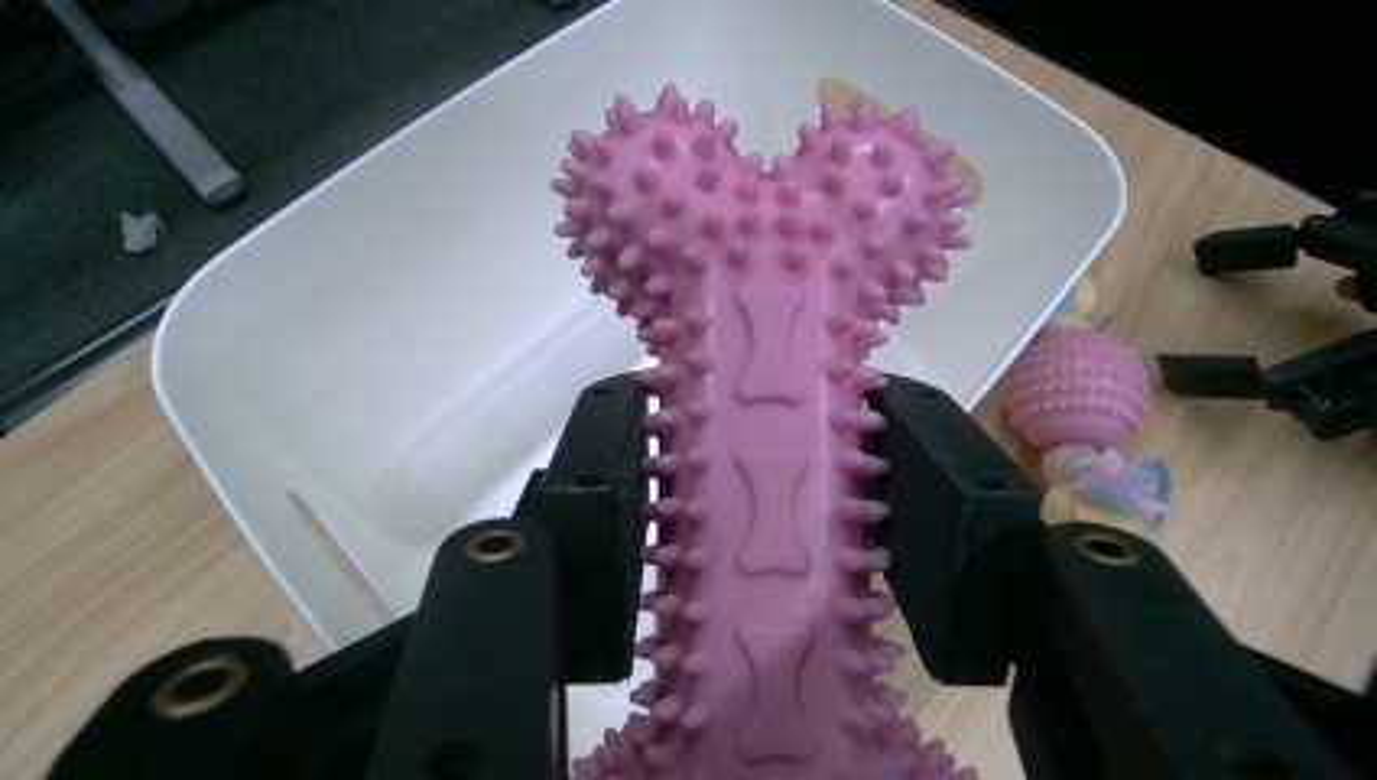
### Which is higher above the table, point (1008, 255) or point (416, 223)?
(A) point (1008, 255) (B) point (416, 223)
(B)

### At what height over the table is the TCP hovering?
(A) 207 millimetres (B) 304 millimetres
(A)

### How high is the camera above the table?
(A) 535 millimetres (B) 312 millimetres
(B)

